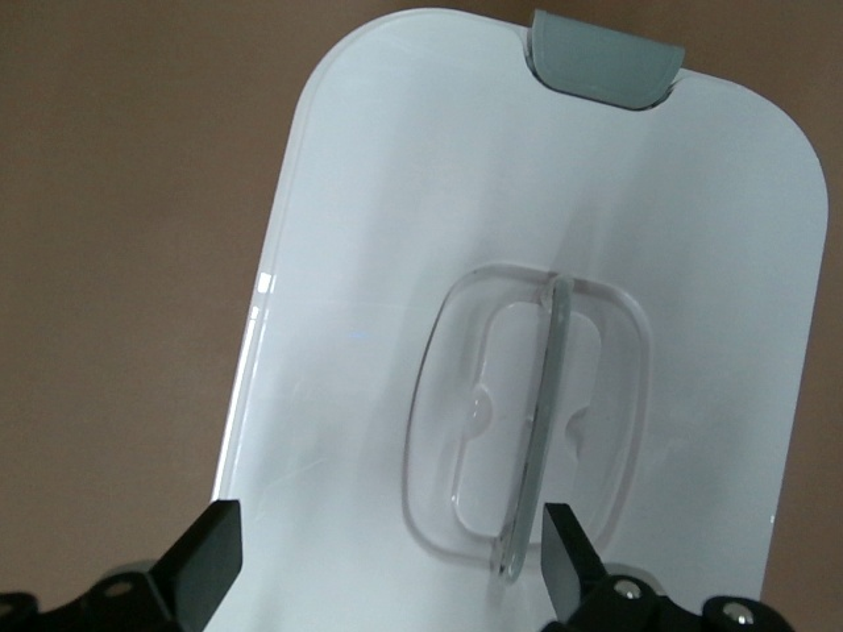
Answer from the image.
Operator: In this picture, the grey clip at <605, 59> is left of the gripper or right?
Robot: right
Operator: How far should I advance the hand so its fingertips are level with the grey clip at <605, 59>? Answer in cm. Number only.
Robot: 7.5
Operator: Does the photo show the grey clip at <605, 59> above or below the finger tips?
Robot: above
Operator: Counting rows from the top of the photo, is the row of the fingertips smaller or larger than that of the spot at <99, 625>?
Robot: smaller
